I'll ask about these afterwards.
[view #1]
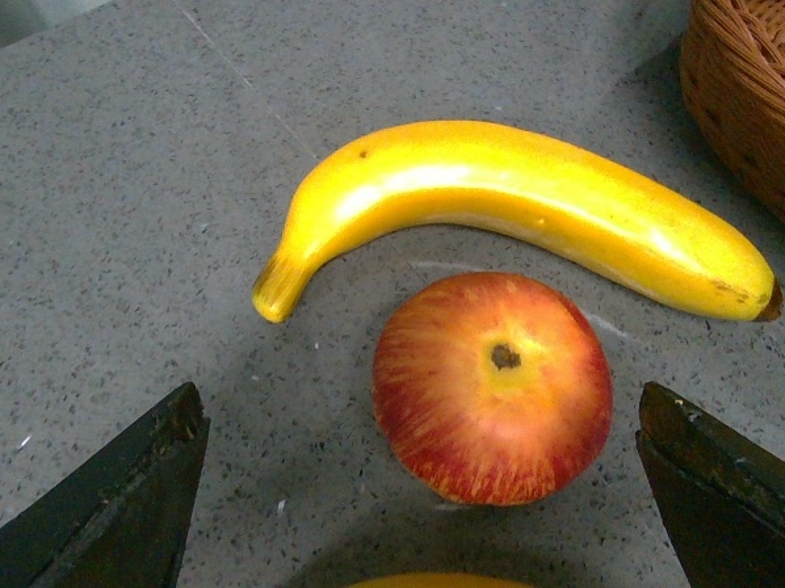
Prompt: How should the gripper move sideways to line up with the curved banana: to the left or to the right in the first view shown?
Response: Right.

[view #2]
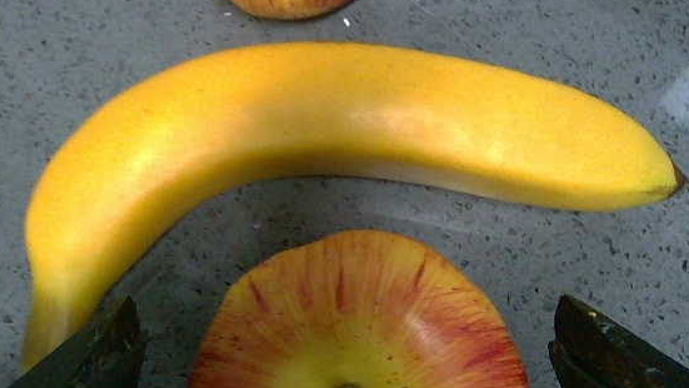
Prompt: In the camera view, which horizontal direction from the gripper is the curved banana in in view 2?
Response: Left.

